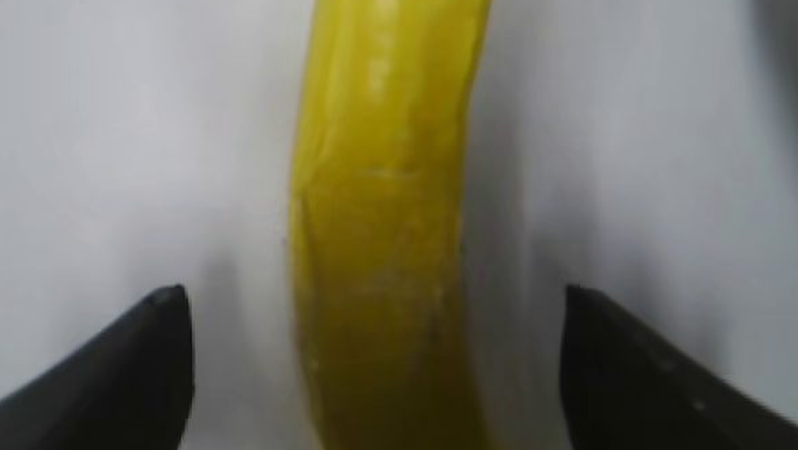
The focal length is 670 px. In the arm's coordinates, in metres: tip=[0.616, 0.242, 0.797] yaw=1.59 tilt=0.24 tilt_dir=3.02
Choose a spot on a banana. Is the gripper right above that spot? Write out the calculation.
Banana: at (390, 194)
Where the gripper would land: (378, 337)
Offset right in the picture ≈ 0.002 m
Offset up in the picture ≈ 0.026 m
Picture right, in the arm's axes = (cos(yaw), sin(yaw)) = (cos(1.59), sin(1.59)) = (-0.019, 1.000)
Picture up, in the arm's axes = (-sin(yaw), cos(yaw)) = (-1.000, -0.019)
Move = offset right × picture right + offset up × picture up = 0.002 × (-0.019, 1.000) + 0.026 × (-1.000, -0.019) = (-0.026, 0.002) m
New position = tip + move = (0.616, 0.242) + (-0.026, 0.002) = (0.590, 0.244) m
Distance to move = √((-0.026)² + 0.002²) = 0.026 m
Lined up (within 0.02 m)? 0.026 ≥ 0.02, so no
